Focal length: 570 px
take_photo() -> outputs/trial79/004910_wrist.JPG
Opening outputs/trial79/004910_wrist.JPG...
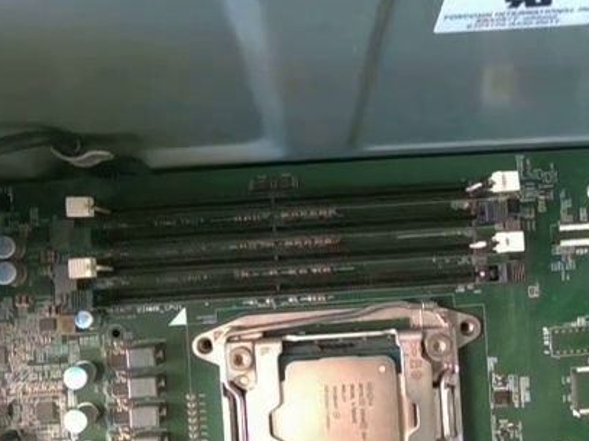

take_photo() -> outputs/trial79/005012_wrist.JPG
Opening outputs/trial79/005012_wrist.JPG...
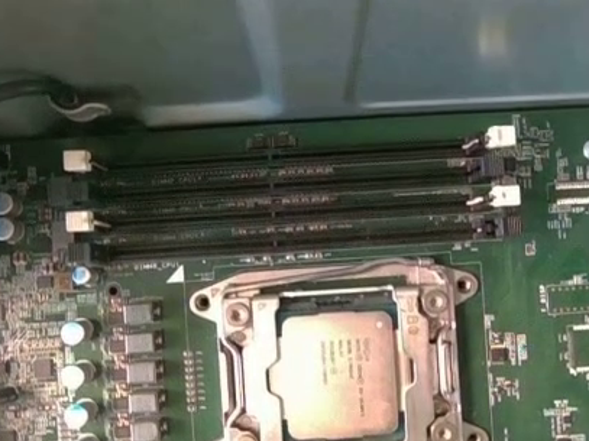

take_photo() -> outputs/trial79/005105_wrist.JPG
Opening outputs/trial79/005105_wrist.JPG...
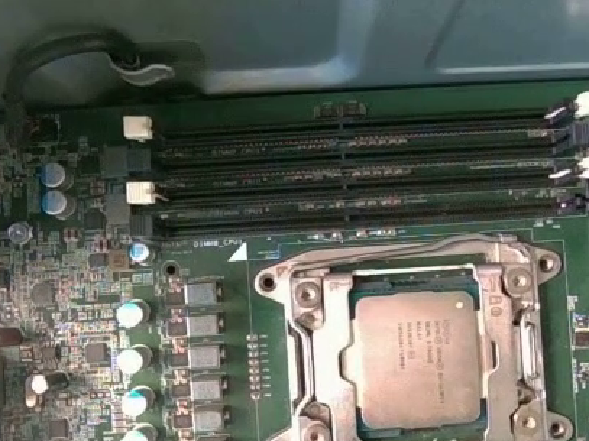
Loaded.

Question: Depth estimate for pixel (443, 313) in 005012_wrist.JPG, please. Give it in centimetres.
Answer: 19.5 cm

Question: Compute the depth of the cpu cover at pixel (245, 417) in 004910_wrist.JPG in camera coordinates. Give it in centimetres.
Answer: 19.4 cm

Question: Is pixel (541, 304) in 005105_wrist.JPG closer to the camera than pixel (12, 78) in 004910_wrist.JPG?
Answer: no

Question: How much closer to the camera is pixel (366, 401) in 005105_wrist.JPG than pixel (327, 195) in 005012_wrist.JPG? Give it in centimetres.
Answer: 2.9 cm

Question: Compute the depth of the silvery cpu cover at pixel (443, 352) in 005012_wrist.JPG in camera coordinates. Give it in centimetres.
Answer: 19.2 cm

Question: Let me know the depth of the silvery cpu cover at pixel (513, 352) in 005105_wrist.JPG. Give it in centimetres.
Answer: 17.8 cm

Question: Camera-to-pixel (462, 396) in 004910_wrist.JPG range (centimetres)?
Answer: 19.7 cm

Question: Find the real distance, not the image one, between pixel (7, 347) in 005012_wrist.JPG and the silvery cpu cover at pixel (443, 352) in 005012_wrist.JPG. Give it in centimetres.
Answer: 15.4 cm

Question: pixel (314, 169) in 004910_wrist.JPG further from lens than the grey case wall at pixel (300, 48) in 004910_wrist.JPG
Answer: yes

